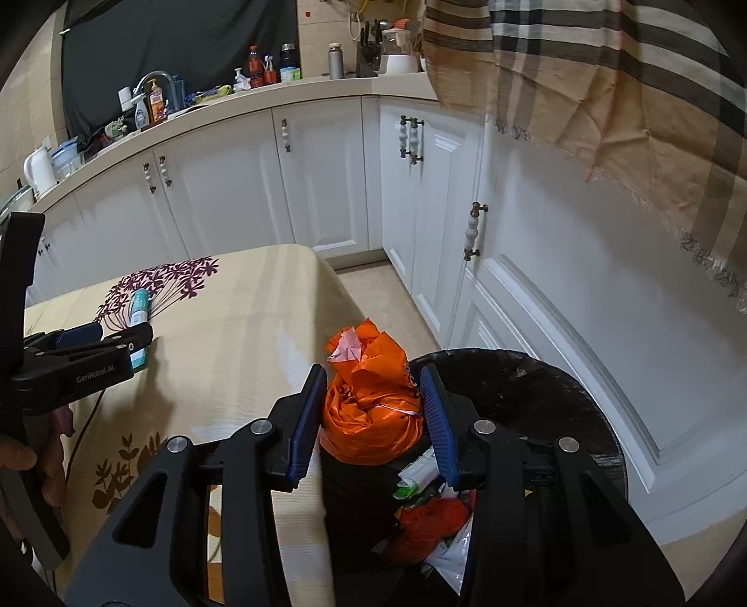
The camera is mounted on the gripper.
the orange bag at pixel column 372, row 418 how wide
=> 3.5 centimetres.
Give me the range from the camera to the orange bag at pixel column 372, row 418.
=> 10.0 centimetres.
